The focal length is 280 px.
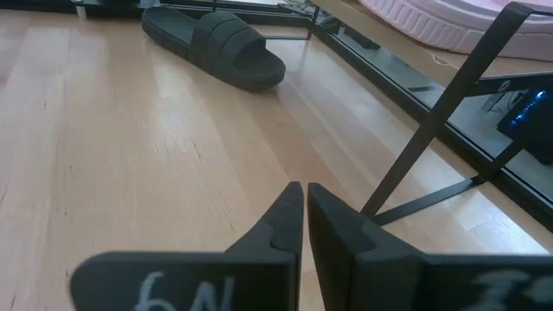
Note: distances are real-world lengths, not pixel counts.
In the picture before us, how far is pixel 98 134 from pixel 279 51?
0.33 metres

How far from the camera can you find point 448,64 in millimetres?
153

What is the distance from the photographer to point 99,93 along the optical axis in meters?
0.30

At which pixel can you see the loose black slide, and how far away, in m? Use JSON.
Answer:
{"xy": [213, 43], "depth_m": 0.361}

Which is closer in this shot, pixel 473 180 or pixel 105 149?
pixel 105 149

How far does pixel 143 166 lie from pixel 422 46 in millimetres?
229

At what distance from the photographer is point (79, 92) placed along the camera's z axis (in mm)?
299

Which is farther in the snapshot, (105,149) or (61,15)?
(61,15)

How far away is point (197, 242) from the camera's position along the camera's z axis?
0.667 ft

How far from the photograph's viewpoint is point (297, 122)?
0.34 meters

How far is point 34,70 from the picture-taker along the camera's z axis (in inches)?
12.19

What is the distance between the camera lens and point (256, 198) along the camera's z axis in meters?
0.24

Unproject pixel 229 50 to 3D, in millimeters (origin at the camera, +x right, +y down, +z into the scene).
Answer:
(-59, -133, 356)

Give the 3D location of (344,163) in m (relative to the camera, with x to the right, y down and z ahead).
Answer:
(0.074, 0.009, 0.304)

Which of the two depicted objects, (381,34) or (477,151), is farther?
(477,151)

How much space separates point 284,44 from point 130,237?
0.44m

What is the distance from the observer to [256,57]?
0.38 metres
